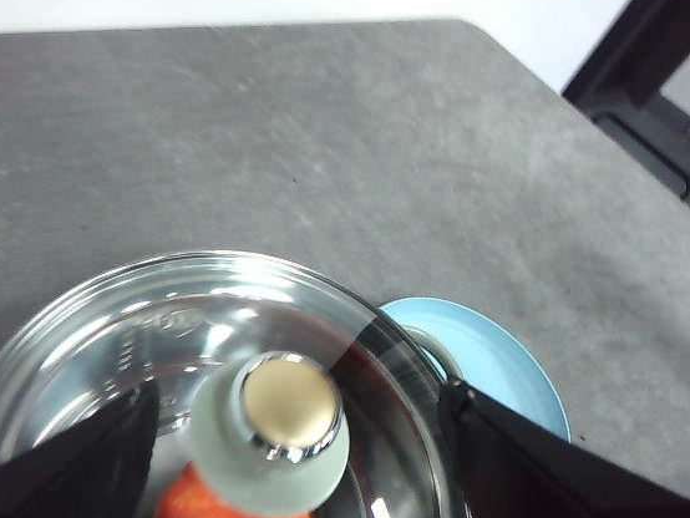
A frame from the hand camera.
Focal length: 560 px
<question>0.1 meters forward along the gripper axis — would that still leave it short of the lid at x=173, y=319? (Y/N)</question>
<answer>Y</answer>
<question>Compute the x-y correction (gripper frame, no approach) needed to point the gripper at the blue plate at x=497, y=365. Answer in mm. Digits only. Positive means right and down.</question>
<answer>[+182, +184]</answer>
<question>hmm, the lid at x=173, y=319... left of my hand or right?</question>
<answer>left</answer>
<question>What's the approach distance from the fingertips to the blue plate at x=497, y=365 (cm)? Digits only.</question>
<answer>35.0</answer>
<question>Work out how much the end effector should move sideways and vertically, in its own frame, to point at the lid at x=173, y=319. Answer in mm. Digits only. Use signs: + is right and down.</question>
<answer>[-73, +62]</answer>
